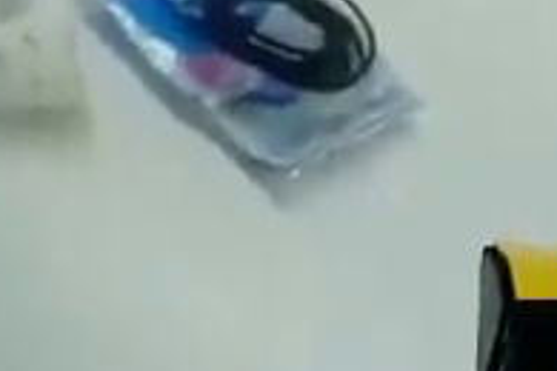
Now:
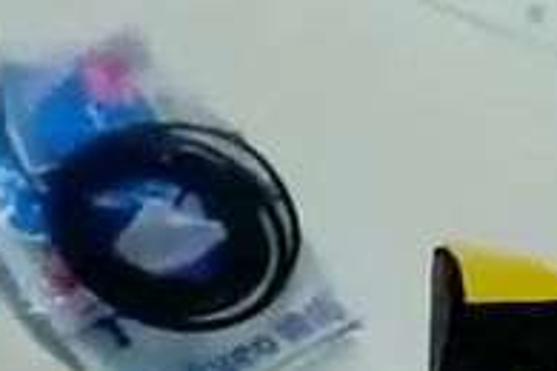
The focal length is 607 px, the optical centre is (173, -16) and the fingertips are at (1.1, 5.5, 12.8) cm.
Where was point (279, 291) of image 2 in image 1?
[362, 79]
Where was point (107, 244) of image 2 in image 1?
[243, 37]
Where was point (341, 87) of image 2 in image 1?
out of view
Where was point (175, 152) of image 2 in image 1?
out of view
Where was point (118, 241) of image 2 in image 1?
[250, 36]
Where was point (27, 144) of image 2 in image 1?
out of view
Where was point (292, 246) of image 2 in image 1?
[369, 55]
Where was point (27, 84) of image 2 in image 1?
out of view
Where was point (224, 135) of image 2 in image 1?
out of view
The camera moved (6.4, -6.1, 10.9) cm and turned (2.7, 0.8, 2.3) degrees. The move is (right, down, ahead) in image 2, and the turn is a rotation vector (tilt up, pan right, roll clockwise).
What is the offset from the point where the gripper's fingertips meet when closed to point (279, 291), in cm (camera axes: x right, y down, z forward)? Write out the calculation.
Match in image 1: (362, 79)
Lens distortion: too large to triangulate
Estimated depth ≈ 21.2 cm
Right of the camera ≈ 4.1 cm
Down from the camera ≈ 12.0 cm
From the fingertips = (right, down, depth) − fingertips = (4.1, 12.0, 21.2) − (1.1, 5.5, 12.8) = (3.0, 6.5, 8.4) cm
Would the fingertips close on that exact spot? no
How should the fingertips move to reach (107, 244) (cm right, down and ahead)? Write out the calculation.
Match in image 1: (243, 37)
Lens distortion: too large to triangulate
Estimated depth ≈ 22.1 cm
Right of the camera ≈ -2.6 cm
Down from the camera ≈ 10.2 cm
From the fingertips = (right, down, depth) − fingertips = (-2.6, 10.2, 22.1) − (1.1, 5.5, 12.8) = (-3.7, 4.7, 9.3) cm
Would the fingertips close on that exact spot? no
